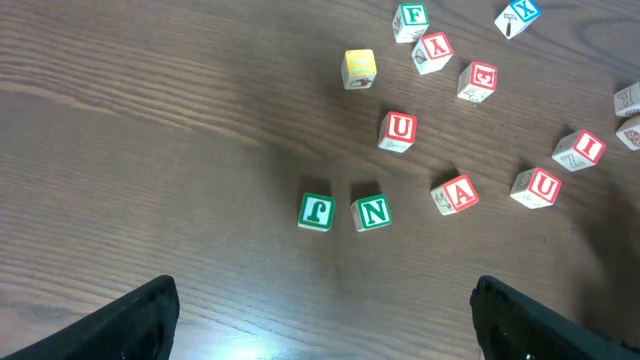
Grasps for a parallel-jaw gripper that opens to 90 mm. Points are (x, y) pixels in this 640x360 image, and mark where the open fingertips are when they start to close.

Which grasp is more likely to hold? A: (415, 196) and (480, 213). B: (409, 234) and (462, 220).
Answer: A

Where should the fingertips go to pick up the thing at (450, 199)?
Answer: [[431, 176], [467, 217]]

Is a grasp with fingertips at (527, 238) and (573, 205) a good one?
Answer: No

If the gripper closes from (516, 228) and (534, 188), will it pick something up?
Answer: No

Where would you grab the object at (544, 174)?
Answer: [[518, 220], [538, 161]]

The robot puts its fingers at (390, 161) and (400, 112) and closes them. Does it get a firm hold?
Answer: Yes

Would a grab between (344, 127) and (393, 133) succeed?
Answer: No

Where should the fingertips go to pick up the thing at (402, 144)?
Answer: [[369, 130], [417, 140]]

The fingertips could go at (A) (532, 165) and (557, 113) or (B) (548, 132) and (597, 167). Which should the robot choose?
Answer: B

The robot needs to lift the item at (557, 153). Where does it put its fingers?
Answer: [[549, 138], [592, 169]]

